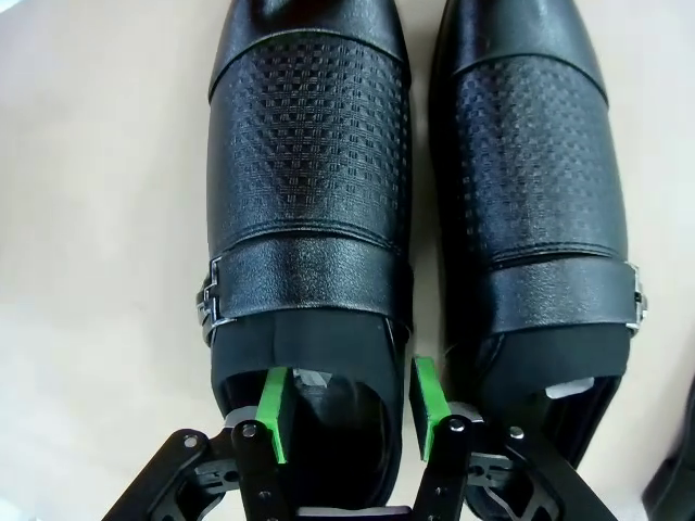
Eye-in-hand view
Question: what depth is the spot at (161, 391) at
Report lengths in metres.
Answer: 0.241

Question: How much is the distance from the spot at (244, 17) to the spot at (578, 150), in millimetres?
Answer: 134

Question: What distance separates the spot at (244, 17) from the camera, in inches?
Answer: 5.1

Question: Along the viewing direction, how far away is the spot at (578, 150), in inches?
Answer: 4.6

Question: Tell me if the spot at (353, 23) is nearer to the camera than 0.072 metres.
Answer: No

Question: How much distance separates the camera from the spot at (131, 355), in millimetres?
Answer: 233

